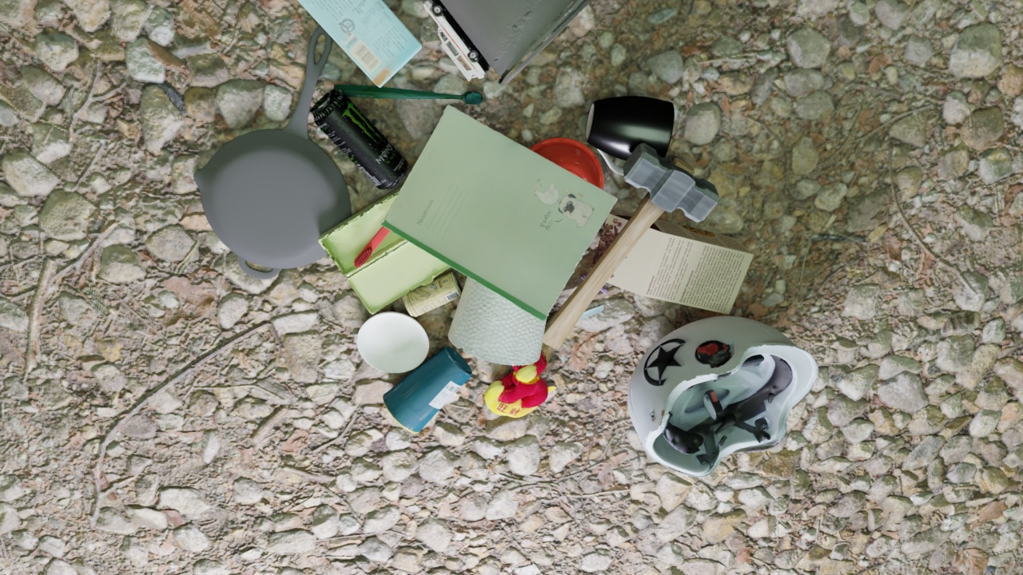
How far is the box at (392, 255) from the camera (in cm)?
100.7
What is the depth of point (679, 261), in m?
1.006
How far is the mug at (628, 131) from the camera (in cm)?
96.6
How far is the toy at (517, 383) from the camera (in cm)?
110.5
